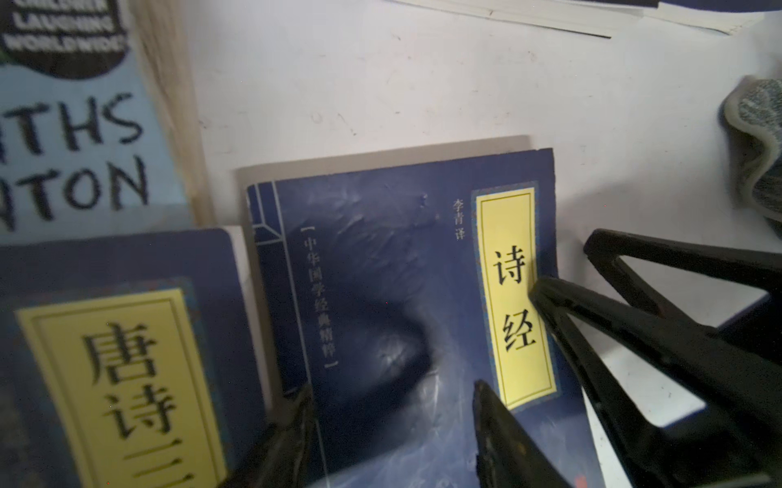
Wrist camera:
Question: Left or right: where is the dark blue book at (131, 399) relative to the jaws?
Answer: left

